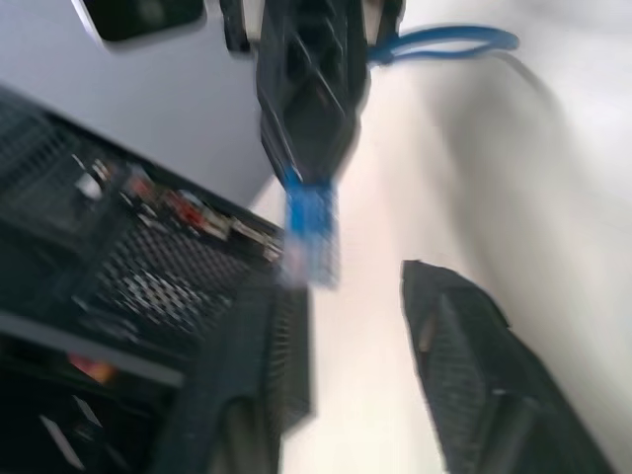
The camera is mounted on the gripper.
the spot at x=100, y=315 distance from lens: 0.224 m.
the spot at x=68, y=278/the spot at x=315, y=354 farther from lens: The spot at x=315, y=354.
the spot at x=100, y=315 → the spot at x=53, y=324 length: 0.024 m.
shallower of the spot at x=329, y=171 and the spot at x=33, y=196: The spot at x=329, y=171.
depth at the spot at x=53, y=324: 0.205 m.
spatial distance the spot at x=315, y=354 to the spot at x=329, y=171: 0.231 m.
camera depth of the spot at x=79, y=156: 0.302 m.
